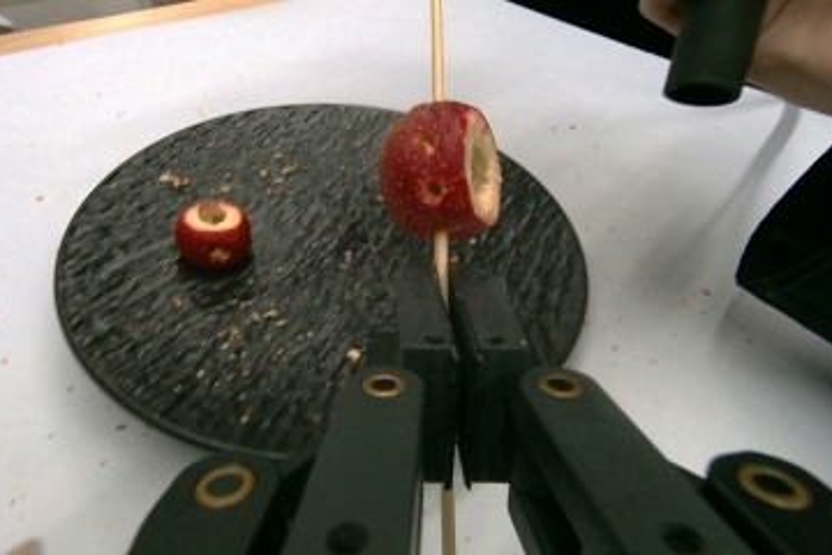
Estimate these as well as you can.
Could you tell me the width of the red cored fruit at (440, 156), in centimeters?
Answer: 2.1
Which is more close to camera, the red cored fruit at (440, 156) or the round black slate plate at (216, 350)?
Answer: red cored fruit
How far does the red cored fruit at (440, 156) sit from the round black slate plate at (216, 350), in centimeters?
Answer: 12.1
